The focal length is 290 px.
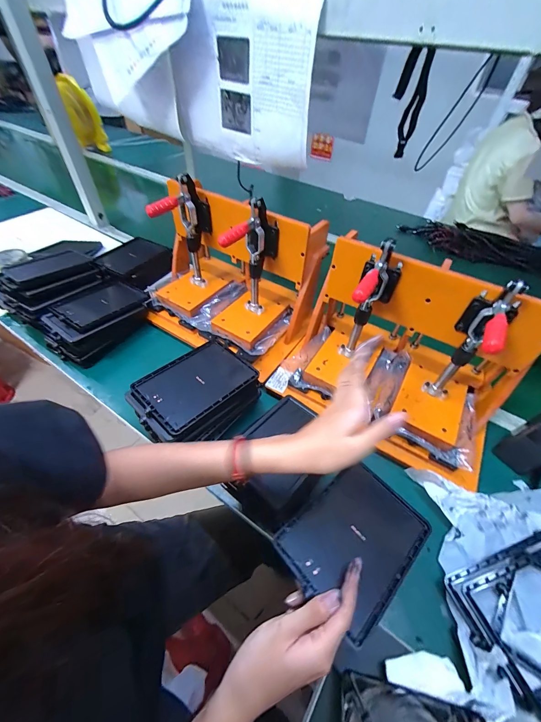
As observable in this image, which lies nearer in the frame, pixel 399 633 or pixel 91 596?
pixel 91 596

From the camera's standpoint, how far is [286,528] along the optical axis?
31.9cm

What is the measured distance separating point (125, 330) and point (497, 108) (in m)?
2.273

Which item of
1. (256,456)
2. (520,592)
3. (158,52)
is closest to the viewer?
(256,456)

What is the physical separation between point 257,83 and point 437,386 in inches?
22.02

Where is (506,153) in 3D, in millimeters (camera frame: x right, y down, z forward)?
(1091, -955, 1334)

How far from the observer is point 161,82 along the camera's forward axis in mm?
511

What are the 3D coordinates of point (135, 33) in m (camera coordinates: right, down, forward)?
(-0.206, -0.498, 0.452)

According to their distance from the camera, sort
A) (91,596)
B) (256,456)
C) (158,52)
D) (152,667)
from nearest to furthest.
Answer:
(91,596), (256,456), (152,667), (158,52)

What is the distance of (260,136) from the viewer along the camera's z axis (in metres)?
0.509

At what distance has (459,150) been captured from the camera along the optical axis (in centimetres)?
201.2

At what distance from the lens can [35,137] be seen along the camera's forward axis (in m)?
1.891

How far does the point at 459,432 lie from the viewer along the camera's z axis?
46.6 centimetres

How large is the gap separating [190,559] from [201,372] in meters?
0.335

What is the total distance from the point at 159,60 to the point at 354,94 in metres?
0.515

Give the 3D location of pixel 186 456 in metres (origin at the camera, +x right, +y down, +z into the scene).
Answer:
(-0.094, 0.108, 0.324)

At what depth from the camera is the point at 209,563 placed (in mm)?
534

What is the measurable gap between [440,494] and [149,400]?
17.84 inches

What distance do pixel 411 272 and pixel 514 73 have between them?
190.9cm

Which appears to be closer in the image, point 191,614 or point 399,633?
point 399,633

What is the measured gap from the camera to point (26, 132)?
1902 mm

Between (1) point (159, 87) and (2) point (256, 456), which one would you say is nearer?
(2) point (256, 456)

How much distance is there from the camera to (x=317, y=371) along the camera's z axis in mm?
522
